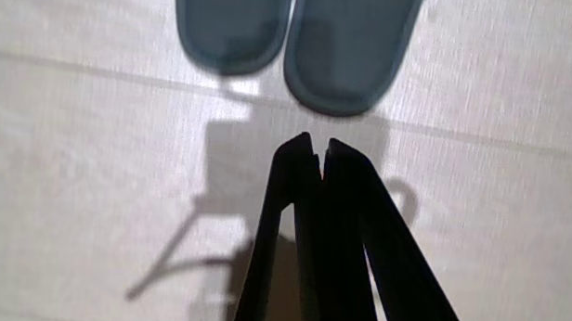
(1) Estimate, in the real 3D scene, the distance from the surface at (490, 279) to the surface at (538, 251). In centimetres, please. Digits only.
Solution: 4.1
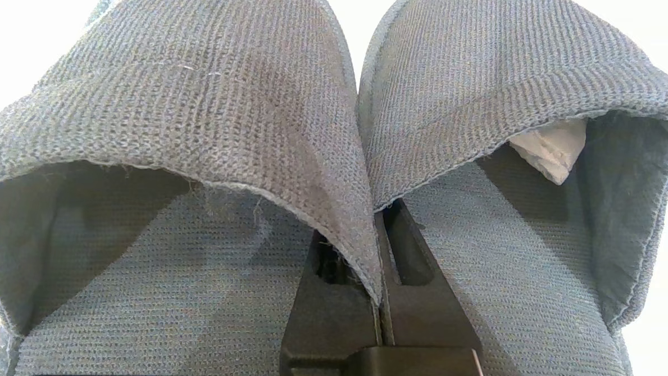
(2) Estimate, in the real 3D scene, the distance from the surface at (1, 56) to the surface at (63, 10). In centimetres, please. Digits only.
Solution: 11.0
